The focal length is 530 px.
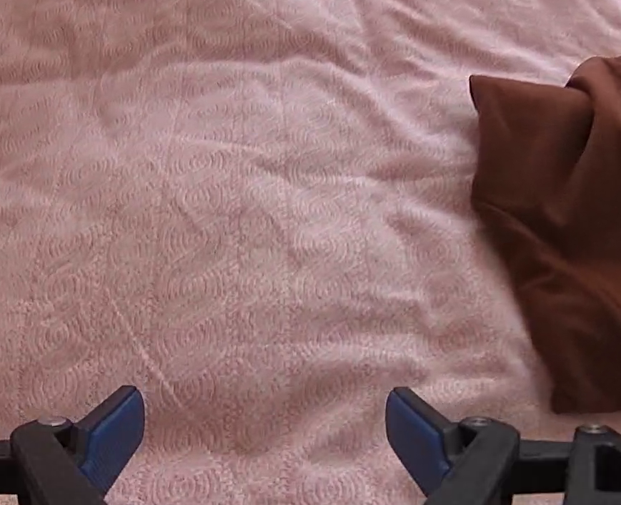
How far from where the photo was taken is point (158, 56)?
1.232 feet

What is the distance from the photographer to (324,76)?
376mm

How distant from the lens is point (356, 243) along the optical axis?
309 millimetres

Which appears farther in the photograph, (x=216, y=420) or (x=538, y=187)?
(x=538, y=187)

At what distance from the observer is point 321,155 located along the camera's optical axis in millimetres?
339

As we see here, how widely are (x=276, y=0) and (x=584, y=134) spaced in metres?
0.26

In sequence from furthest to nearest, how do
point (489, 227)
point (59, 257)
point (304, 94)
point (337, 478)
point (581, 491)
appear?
1. point (304, 94)
2. point (489, 227)
3. point (59, 257)
4. point (337, 478)
5. point (581, 491)

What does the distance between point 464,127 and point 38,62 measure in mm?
332

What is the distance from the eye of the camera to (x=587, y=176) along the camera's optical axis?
0.966 feet

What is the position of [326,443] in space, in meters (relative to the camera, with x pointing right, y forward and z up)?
(0.009, 0.256, -0.095)

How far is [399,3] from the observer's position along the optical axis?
419 mm

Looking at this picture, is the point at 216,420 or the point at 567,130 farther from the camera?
the point at 567,130

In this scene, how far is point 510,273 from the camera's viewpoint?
0.990 feet

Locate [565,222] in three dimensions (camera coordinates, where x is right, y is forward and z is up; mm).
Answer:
(151, 291, 19)

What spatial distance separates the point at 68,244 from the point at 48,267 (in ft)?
0.06

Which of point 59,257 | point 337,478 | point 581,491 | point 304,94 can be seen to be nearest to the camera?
point 581,491

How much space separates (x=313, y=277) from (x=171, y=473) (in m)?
0.13

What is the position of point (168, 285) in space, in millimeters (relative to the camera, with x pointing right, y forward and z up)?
(-75, 277, -17)

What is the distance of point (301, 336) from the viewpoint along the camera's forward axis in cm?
27.5

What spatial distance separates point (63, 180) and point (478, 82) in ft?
0.91

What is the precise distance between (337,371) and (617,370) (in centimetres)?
16.2

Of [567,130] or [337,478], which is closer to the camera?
[337,478]

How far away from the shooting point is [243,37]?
384 millimetres
